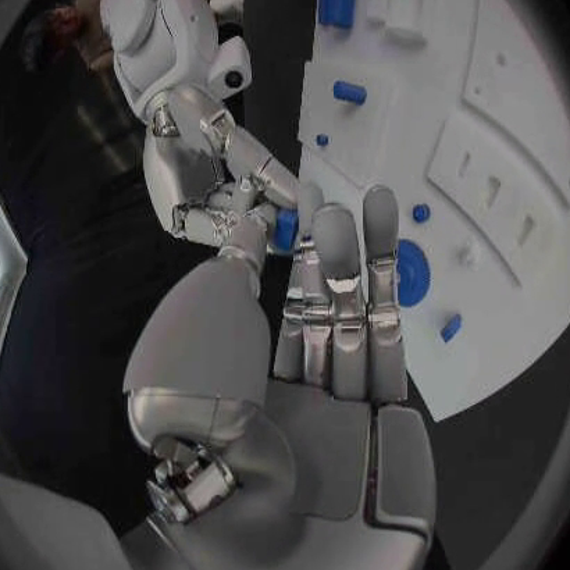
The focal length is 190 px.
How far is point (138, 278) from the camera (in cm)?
76.3
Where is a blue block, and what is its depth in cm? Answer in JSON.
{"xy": [349, 92], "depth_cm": 14.1}
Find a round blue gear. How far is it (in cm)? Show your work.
Location: (413, 271)
Opposite edges: (414, 243), (414, 305)
Span in the image = 305 − 243 = 62 px
Physical span ≈ 5.1 cm
Depth = focal length × physical span / span in the image = 190 × 5.1 / 62 = 15.6 cm
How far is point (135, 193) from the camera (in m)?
1.07
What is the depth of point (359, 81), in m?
0.15
